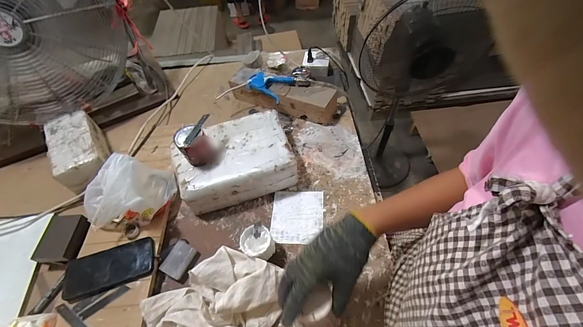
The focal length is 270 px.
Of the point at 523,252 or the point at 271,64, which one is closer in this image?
the point at 523,252

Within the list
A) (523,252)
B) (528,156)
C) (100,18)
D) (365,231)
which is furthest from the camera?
(100,18)

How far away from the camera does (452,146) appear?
4.810 ft

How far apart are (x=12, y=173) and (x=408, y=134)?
5.960 ft

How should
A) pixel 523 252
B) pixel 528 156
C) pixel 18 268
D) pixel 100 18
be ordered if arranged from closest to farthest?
pixel 523 252 < pixel 528 156 < pixel 18 268 < pixel 100 18

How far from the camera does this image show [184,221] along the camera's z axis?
2.095 ft

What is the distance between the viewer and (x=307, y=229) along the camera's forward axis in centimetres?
59.0

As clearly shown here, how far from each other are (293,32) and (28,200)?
211.4 centimetres

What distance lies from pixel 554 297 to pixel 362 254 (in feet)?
0.71

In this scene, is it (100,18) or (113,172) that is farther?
(100,18)

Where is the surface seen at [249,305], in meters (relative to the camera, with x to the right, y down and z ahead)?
(-0.074, 0.249, 0.466)

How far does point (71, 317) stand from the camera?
50.2 cm

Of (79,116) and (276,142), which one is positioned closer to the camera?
(276,142)

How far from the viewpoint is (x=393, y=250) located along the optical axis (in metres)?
0.51

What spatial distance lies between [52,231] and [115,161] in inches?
8.19

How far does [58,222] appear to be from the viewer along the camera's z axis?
2.005ft

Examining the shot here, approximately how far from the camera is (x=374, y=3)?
1521mm

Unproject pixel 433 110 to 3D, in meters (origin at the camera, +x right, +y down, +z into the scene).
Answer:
(0.916, -0.343, 1.711)

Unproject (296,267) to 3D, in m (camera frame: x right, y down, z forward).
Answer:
(0.007, 0.148, 0.378)

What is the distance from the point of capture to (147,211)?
575mm

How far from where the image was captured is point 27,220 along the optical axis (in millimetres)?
651

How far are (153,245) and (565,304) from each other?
632 millimetres

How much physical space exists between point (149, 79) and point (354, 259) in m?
0.87
